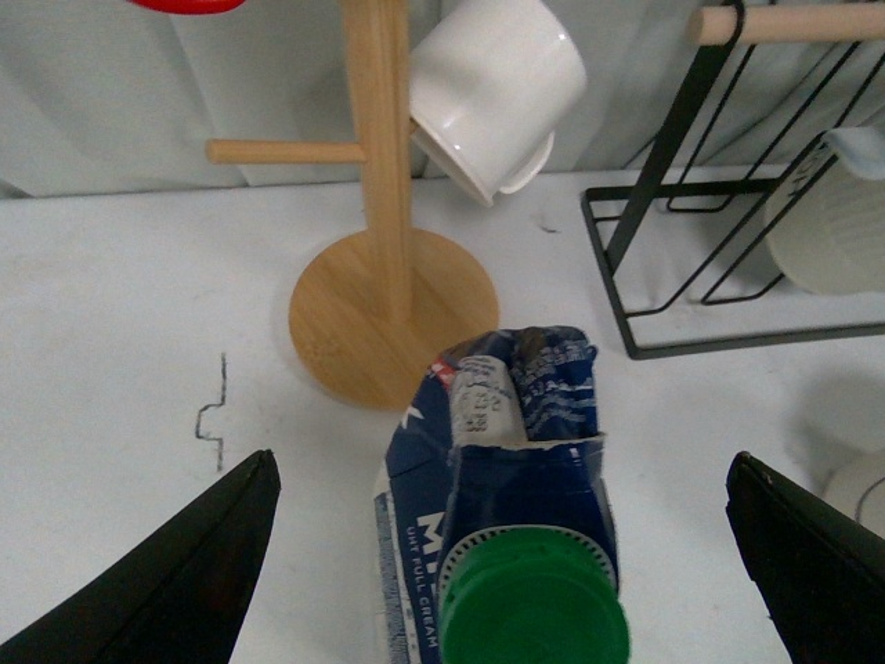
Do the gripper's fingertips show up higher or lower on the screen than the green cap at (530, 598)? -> Higher.
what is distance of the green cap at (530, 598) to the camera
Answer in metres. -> 0.083 metres.
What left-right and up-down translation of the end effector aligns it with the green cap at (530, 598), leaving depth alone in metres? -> 0.004 metres to the right, 0.006 metres down.
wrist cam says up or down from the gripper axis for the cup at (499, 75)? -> Up.
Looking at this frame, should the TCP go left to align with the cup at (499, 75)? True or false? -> False.
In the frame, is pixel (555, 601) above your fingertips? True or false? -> False.
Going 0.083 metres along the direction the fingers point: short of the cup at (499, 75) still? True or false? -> True.
